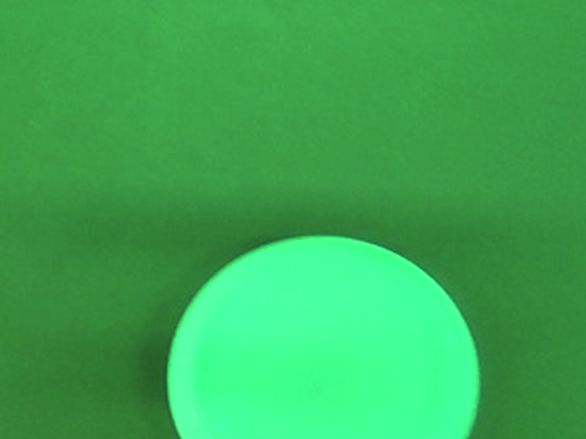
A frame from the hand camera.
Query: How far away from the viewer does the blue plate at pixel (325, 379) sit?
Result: Roughly 0.513 m
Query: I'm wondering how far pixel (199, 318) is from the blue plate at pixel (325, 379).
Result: Roughly 0.089 m
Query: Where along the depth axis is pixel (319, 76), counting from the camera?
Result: Roughly 0.488 m
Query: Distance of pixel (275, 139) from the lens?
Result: Roughly 0.492 m
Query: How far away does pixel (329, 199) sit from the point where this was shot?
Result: Roughly 0.499 m
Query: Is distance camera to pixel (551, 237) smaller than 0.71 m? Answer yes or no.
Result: Yes
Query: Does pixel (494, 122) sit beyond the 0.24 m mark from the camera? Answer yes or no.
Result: Yes
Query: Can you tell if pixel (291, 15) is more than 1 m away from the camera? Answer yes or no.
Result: No
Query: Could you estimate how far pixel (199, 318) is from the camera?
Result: Roughly 0.491 m
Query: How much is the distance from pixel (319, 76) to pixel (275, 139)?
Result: Roughly 0.044 m
